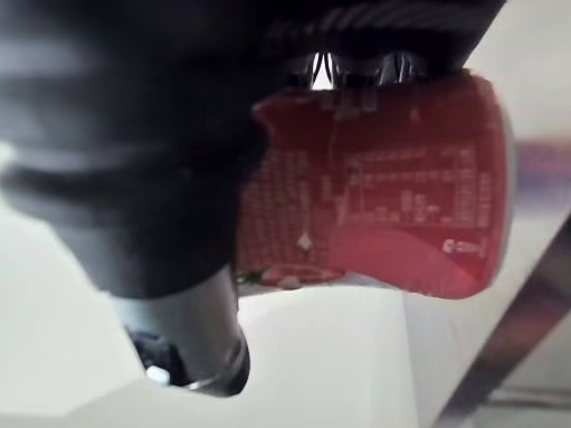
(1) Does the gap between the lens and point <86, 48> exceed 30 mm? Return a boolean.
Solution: True
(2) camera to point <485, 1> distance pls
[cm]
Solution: Around 6 cm
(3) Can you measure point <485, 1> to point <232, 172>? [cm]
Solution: Around 6 cm
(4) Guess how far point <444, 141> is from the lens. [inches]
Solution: Around 3 in
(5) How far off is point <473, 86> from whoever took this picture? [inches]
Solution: Around 3 in
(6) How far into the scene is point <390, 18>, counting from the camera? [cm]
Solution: Around 6 cm
